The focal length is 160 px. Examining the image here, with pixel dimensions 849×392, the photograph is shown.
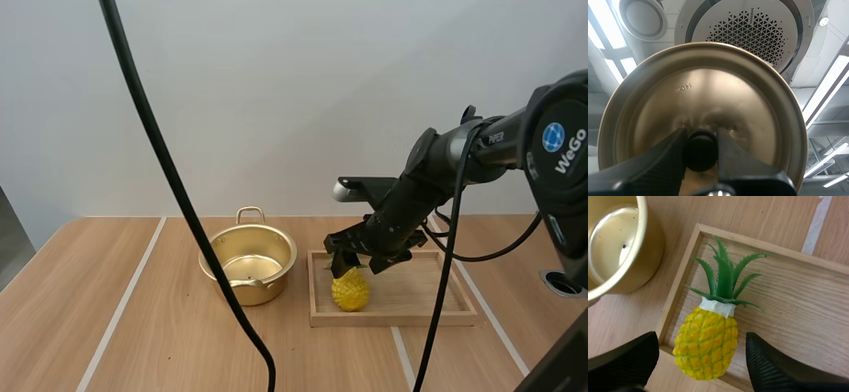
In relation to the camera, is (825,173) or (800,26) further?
(825,173)

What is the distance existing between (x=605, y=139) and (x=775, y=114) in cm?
14.8

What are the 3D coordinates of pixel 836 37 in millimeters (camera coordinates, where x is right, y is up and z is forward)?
(974, 509, 1328)

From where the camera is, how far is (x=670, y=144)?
9.4 cm

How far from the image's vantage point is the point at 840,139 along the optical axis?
286.0cm

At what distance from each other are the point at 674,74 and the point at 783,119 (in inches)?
4.15

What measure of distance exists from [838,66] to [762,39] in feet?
2.372

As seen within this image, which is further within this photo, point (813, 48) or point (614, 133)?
point (813, 48)

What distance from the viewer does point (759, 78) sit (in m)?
0.140

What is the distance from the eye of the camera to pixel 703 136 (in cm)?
12.2

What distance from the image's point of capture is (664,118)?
0.473ft

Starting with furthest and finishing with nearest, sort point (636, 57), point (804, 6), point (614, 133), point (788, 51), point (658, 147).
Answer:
point (636, 57), point (788, 51), point (804, 6), point (614, 133), point (658, 147)

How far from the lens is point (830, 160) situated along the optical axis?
11.704 ft

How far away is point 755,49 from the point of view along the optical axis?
3.660 feet

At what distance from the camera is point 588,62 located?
1.001 metres

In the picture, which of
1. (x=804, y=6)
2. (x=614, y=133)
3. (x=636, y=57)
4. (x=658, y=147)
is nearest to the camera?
(x=658, y=147)

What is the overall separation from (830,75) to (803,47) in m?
0.433

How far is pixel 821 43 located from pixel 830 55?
0.997 ft

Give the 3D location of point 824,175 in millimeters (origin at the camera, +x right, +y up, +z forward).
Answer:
(2860, -2156, 4345)

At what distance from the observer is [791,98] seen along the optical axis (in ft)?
0.443

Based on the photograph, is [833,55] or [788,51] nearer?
[788,51]

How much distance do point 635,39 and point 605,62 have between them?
1.145ft

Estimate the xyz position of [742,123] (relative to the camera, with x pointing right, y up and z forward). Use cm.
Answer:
(1.9, -2.4, 14.3)
